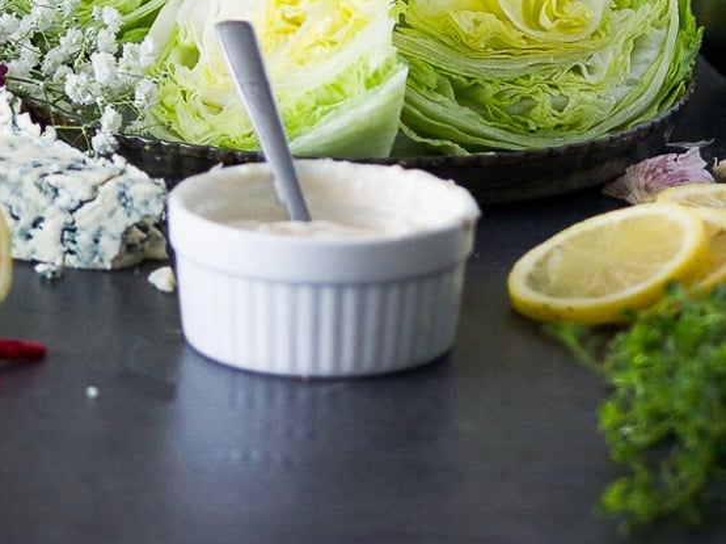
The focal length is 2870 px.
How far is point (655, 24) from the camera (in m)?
1.02
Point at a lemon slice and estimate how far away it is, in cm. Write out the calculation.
Position in the image: (610, 264)
Endpoints: (510, 298), (706, 232)
Span in pixels = sqrt((706 - 510)**2 + (298 - 232)**2) = 207 px
True span ~ 6.4 cm
Depth = focal length * true span / span in pixels = 2870 * 6.4 / 207 = 88.7 cm
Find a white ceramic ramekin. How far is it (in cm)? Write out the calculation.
Position in the image: (323, 272)
Endpoints: (176, 272), (464, 269)
Span in pixels = sqrt((464 - 176)**2 + (272 - 269)**2) = 288 px
True span ~ 8.5 cm
Depth = focal length * true span / span in pixels = 2870 * 8.5 / 288 = 84.7 cm
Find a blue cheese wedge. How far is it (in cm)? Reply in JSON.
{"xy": [67, 195], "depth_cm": 91.4}
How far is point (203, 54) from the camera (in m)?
0.97
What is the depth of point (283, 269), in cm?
82.9
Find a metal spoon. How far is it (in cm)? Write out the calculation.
Position in the image: (264, 110)
Endpoints: (229, 19), (300, 220)
Span in pixels = sqrt((300 - 229)**2 + (220 - 19)**2) = 213 px
True span ~ 6.6 cm
Depth = focal length * true span / span in pixels = 2870 * 6.6 / 213 = 88.9 cm
